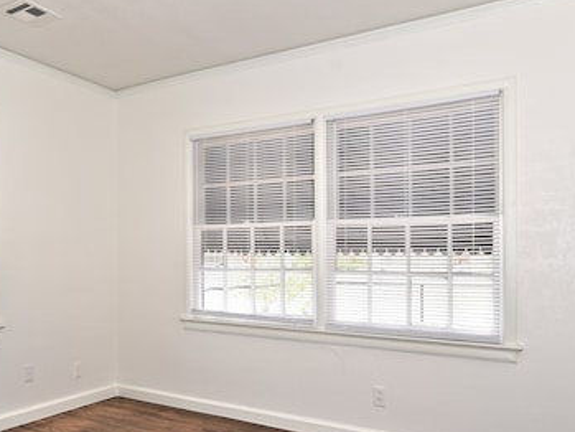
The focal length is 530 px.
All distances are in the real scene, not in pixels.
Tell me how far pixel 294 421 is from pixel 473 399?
1.26 metres

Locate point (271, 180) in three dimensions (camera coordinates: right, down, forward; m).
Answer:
(-0.14, -0.26, 4.09)

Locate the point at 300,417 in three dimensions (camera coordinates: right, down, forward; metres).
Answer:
(0.09, 1.47, 3.79)

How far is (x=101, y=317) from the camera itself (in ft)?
14.9

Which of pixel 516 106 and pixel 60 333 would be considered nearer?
pixel 516 106

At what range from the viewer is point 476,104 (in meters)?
3.43

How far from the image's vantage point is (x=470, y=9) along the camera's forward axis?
3.47 metres

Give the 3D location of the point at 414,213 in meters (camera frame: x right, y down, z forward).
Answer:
(0.81, -0.01, 3.54)

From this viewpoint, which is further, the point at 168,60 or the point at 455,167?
the point at 168,60

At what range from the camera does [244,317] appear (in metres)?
4.13

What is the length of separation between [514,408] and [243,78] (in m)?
2.96

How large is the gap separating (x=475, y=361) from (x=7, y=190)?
3.43 m

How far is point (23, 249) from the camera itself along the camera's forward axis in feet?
12.8

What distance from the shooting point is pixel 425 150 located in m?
3.55

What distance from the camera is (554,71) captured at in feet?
10.6

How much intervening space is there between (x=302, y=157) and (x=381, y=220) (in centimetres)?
77

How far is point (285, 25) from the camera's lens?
11.9 feet

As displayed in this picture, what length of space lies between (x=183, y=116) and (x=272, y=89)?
85cm

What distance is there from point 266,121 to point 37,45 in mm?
1746

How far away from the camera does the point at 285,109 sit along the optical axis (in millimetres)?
4039
